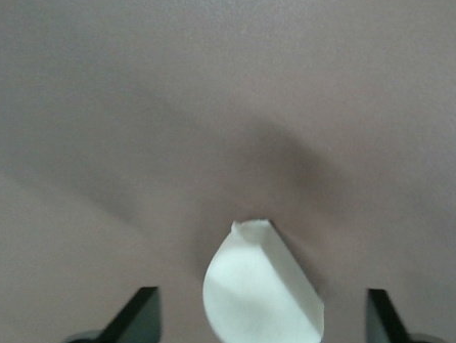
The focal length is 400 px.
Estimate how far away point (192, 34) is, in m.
0.172
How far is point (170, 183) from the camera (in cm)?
19.1
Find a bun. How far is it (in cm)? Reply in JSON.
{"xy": [262, 303], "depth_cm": 16.8}
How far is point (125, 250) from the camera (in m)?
0.203
